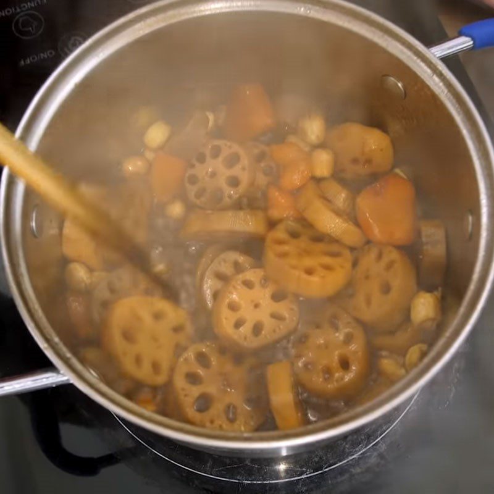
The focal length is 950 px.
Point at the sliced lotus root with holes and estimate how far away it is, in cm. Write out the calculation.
Position in the image: (333, 355)
Edges: (330, 397), (335, 305)
Span in the image = sqrt((335 - 330)**2 + (397 - 305)**2) = 92 px
Real span ~ 4.7 cm
Distance = focal length * real span / span in the image = 950 * 4.7 / 92 = 48.5 cm
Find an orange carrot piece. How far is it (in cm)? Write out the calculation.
Position in the image: (388, 210)
Edges: (386, 175), (390, 244)
Span in the image = sqrt((390 - 386)**2 + (244 - 175)**2) = 69 px
Real span ~ 3.9 cm
Distance = focal length * real span / span in the image = 950 * 3.9 / 69 = 53.7 cm
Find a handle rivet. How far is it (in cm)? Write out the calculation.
Position in the image: (36, 221)
Edges: (36, 204), (37, 238)
Span in the image = sqrt((37 - 36)**2 + (238 - 204)**2) = 34 px
Real span ~ 1.7 cm
Distance = focal length * real span / span in the image = 950 * 1.7 / 34 = 47.5 cm
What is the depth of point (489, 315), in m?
0.50
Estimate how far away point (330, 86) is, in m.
0.55
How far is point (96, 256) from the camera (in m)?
0.53
